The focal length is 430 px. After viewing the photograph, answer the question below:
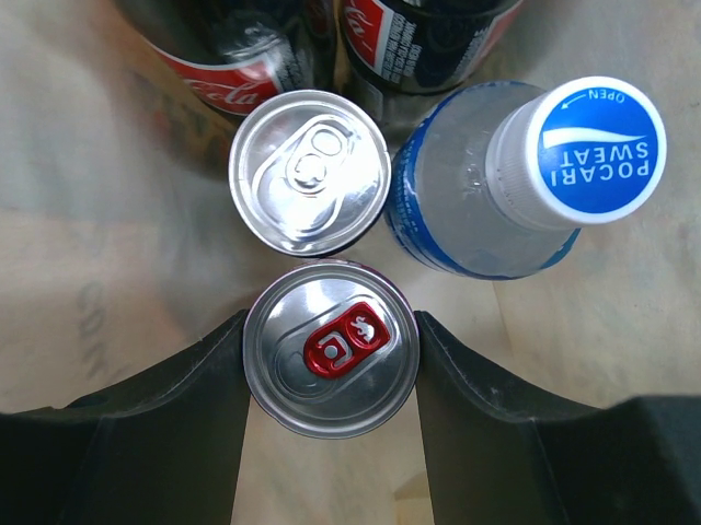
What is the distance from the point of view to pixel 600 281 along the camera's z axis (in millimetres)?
186

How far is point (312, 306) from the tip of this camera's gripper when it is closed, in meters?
0.029

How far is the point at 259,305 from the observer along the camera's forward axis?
0.119m

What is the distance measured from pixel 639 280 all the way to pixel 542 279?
69 millimetres

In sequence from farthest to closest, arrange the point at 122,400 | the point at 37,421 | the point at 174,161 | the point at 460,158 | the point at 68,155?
the point at 174,161, the point at 460,158, the point at 68,155, the point at 122,400, the point at 37,421

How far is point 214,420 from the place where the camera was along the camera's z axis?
0.098 m

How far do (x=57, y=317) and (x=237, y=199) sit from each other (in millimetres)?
68

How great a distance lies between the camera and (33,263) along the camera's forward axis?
80mm

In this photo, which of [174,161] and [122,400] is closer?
[122,400]

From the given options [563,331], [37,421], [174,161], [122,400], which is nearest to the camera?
[37,421]

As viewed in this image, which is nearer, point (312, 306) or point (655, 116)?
point (655, 116)

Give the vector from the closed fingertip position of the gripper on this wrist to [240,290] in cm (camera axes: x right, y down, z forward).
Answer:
(-4.6, -0.8, 4.9)

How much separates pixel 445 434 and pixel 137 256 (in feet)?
0.308

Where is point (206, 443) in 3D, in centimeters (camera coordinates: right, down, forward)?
(-3.2, 3.9, 9.4)

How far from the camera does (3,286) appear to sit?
0.238 feet

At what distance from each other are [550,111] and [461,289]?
0.213 m

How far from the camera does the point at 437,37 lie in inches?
5.00

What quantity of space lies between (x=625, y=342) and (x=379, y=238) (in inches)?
5.98

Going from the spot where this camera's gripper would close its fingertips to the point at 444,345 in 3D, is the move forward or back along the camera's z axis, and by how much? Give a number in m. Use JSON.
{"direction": "back", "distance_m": 0.040}

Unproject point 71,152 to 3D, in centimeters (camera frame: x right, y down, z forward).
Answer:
(-6.5, -2.6, 9.7)

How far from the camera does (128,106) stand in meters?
0.129

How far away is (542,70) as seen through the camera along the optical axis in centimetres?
17.1

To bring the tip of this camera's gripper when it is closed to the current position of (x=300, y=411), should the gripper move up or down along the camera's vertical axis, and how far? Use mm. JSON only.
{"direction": "down", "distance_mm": 22}

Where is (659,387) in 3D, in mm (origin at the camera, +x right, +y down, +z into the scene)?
(118, 46, 163)

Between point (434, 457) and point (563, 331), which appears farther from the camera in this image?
point (563, 331)

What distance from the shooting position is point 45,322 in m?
0.081

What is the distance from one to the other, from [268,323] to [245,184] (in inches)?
1.92
